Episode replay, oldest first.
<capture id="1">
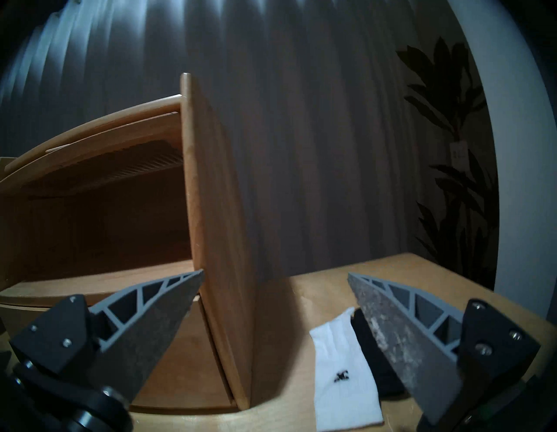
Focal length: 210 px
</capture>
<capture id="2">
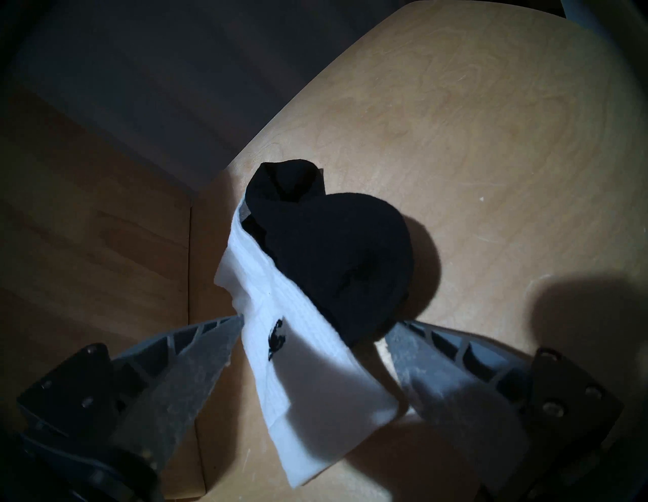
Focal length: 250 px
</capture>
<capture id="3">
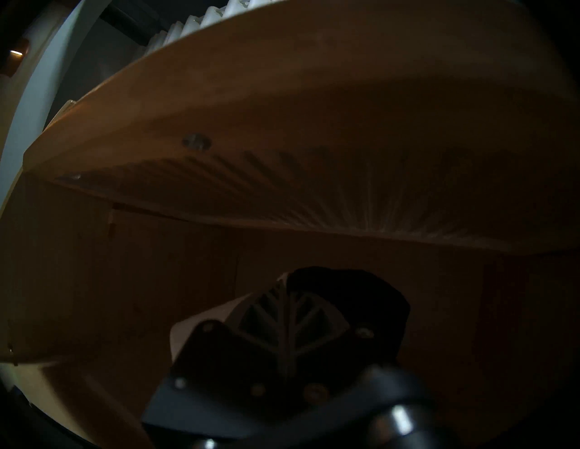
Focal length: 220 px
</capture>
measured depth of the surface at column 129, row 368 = 16.1 cm
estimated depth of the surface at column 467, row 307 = 25.1 cm
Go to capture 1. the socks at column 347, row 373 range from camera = 22.6 cm
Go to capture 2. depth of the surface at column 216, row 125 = 75.4 cm
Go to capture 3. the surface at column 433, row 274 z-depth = 27.2 cm
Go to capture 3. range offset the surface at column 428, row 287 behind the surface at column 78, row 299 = 11.0 cm
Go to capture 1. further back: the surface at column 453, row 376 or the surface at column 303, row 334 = the surface at column 303, row 334
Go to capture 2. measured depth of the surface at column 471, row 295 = 9.8 cm
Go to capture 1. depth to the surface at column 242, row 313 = 29.2 cm
